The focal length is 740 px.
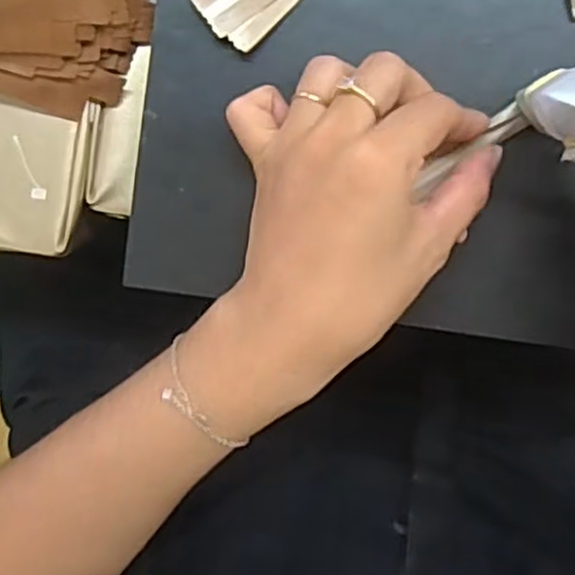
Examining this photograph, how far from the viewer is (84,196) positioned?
0.35 meters

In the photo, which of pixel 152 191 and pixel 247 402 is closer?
pixel 247 402

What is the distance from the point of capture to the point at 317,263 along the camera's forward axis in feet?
0.87

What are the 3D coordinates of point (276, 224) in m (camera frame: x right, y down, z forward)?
(-0.005, -0.024, 0.284)

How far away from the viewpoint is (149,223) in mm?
335

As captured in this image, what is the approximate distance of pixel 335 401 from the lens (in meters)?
0.43

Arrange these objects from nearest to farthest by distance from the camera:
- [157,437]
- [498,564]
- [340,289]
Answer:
[340,289] < [157,437] < [498,564]

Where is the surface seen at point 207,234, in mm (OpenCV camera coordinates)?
(-37, -24, 334)

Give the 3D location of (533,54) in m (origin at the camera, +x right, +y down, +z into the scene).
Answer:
(0.103, -0.098, 0.310)

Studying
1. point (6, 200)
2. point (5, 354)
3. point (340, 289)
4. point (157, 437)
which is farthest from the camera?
point (5, 354)

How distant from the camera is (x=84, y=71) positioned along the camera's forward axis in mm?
329

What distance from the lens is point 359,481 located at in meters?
0.41

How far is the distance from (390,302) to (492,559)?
0.19m

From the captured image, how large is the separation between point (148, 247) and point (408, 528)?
0.19m

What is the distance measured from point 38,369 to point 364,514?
26.1cm

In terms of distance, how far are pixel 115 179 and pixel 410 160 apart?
15.9 cm

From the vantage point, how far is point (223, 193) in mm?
330

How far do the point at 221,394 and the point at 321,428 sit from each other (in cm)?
14.7

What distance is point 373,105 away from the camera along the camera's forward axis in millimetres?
275

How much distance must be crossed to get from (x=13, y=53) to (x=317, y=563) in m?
0.28

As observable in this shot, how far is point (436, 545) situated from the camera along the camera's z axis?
39.7cm

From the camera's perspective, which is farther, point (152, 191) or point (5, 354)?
point (5, 354)

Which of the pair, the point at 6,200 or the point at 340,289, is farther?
the point at 6,200
